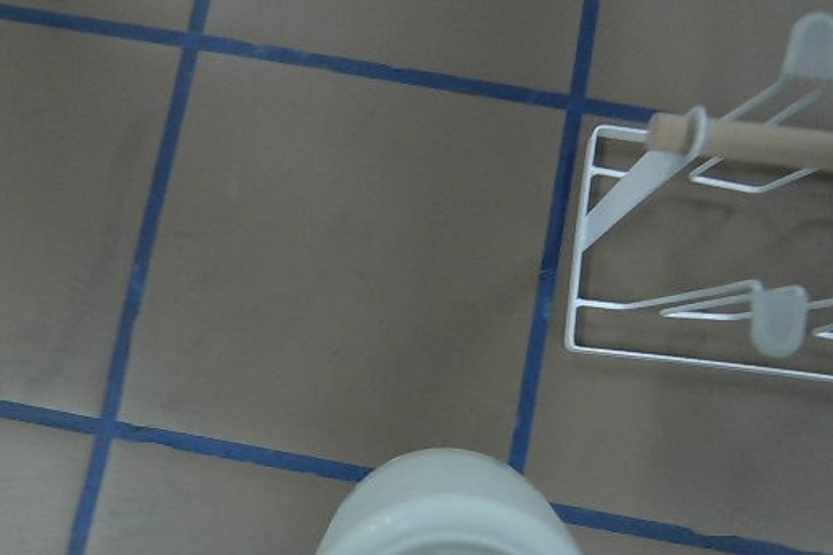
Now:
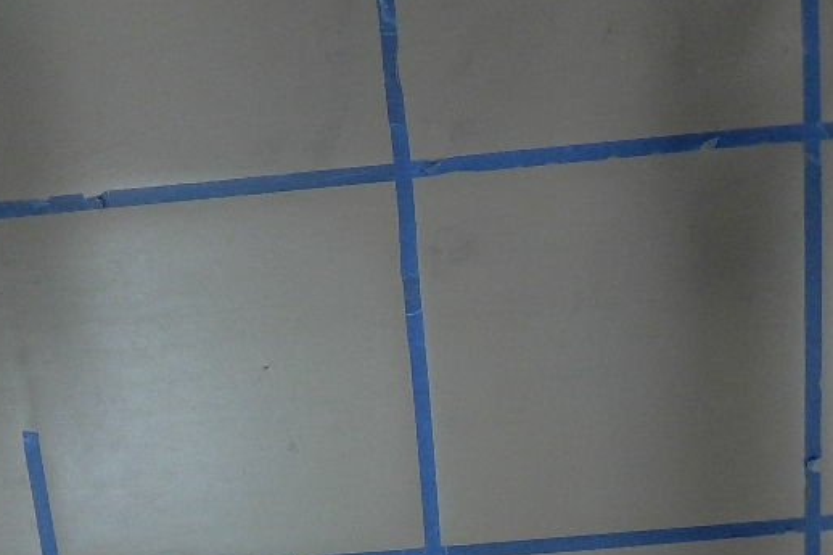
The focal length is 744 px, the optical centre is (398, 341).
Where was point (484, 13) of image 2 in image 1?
[227, 305]
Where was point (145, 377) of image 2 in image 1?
out of view
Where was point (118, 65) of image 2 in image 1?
out of view
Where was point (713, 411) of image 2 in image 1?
out of view
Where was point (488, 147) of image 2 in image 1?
[195, 428]
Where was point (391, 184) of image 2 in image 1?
[93, 436]
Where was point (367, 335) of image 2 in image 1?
out of view
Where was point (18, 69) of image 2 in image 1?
out of view
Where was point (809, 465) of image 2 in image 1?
out of view
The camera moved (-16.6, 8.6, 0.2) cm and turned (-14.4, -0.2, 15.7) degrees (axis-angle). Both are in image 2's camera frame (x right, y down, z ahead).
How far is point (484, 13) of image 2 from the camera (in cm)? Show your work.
In image 1: (227, 305)
Lens distortion: small
With the camera's turn undone = (227, 305) rotated by (14.4, 0.2, -15.7) degrees = (194, 164)
Shift in x = 194 − 484 = -290 px
Pixels from centre = 194 − 398 = -204 px
Depth = (focal length × move right − pixels from centre × move ahead) ÷ shift = (744 × (-16.6) − (-204) × 0.2) ÷ (-290) = (-12350.4 − (-40.8)) ÷ (-290) = -12309.6 ÷ (-290) = 42.4 cm
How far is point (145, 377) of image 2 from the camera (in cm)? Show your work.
In image 1: out of view, so can't triangulate
Estimated depth ≈ 46.0 cm
